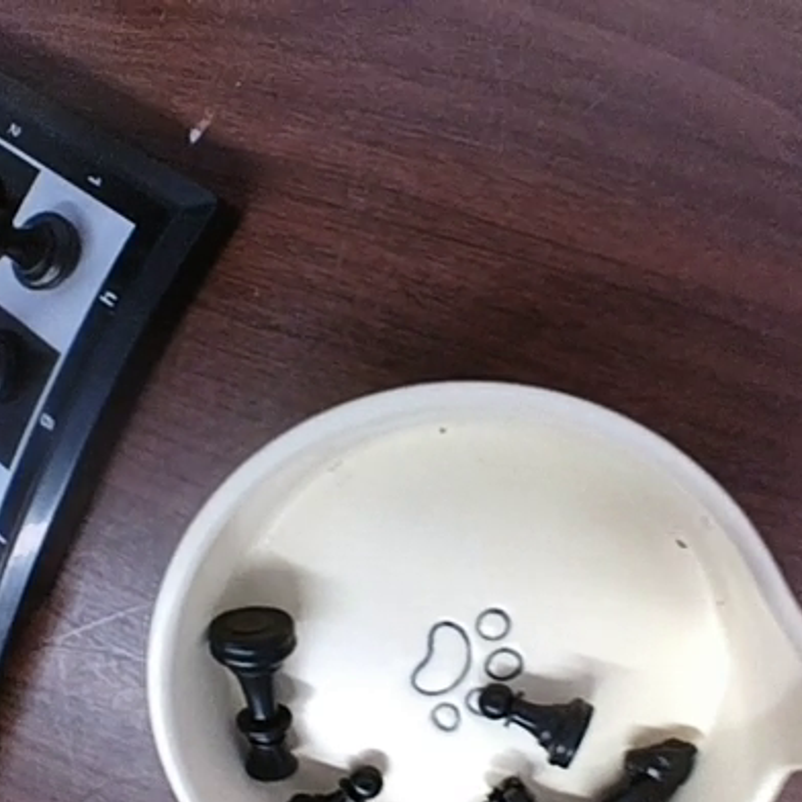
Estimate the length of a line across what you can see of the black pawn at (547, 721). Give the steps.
Physical size: about 2.3 cm
Edges: (484, 690), (583, 739)
Size in the image = sqrt((583 - 484)^2 + (739 - 690)^2) = 110 px
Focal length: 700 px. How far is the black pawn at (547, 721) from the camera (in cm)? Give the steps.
Depth = focal length * physical size / size in the image = 700 * 2.3 / 110 = 14.6 cm
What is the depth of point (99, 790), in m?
0.164
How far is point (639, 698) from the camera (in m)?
0.148
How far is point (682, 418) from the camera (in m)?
0.150
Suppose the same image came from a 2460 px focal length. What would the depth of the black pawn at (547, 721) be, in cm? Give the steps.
Depth = focal length * physical size / size in the image = 2460 * 2.3 / 110 = 51.4 cm
